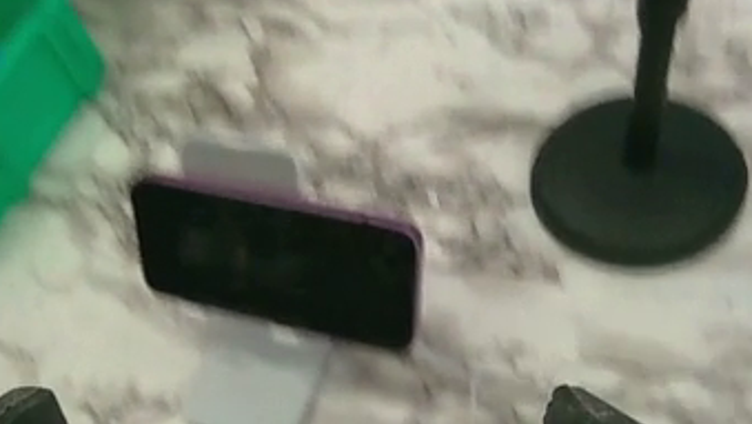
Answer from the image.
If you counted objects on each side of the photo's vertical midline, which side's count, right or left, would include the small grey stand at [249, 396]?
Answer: Left.
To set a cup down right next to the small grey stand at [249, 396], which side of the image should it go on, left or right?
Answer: Left.
